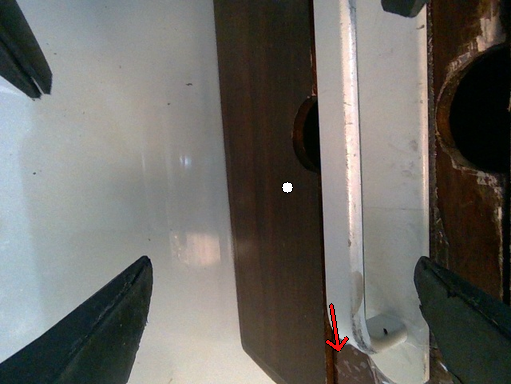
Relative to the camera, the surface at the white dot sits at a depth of 18.0 cm.
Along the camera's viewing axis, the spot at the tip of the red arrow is 16.6 cm out.
